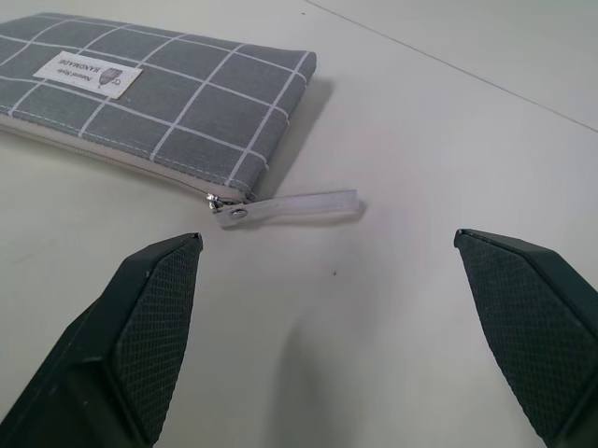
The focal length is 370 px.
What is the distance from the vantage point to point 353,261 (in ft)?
0.53

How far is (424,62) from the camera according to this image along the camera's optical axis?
0.27 m

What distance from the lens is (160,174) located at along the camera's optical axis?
16.4 cm

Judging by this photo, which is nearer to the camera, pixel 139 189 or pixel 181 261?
pixel 181 261

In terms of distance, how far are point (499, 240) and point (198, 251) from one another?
0.07m

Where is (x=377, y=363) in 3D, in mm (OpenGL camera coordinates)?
(30, -51, -132)

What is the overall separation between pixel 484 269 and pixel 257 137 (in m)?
0.12

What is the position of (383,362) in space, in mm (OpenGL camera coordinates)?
(32, -50, -133)

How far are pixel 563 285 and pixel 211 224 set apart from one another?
0.446 ft

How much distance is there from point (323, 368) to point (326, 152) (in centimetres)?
11.6

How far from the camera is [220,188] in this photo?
158 millimetres

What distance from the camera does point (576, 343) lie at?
6.0 centimetres

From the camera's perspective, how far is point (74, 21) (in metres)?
0.22

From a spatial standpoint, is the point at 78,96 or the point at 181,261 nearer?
the point at 181,261

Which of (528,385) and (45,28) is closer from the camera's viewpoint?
(528,385)

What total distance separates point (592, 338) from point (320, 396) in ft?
0.29

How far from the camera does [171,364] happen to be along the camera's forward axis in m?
0.07

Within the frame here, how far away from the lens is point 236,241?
0.17 m

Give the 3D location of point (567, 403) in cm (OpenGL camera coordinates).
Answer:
(4.6, -3.0, -6.1)

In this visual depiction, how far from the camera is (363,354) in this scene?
5.31 inches

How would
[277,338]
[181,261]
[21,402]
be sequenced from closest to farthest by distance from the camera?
1. [21,402]
2. [181,261]
3. [277,338]

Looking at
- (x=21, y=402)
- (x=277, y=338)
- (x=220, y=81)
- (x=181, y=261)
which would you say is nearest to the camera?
(x=21, y=402)

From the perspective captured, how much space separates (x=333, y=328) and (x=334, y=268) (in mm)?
27
